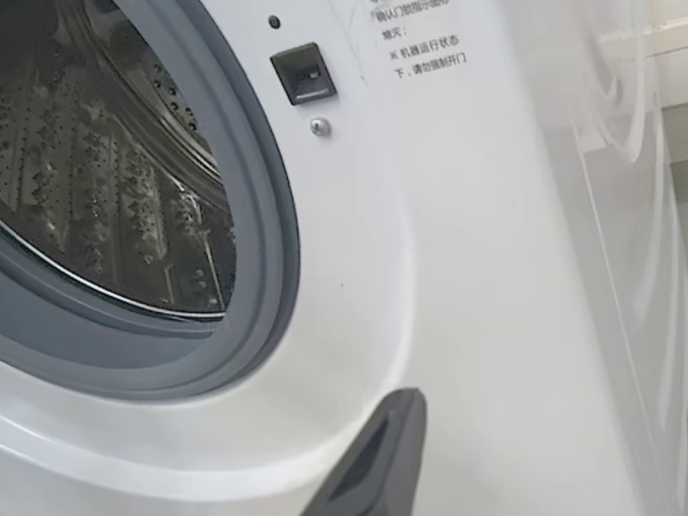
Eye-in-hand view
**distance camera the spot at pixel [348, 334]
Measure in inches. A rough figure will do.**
15 in

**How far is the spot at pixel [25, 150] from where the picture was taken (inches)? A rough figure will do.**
25 in

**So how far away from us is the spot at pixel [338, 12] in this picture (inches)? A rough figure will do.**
10 in

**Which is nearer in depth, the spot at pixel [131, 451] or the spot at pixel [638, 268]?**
the spot at pixel [638, 268]

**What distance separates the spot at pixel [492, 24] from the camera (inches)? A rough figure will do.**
9 in

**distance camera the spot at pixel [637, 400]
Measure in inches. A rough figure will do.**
13 in

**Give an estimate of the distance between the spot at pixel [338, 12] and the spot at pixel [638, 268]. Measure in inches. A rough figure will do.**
9 in

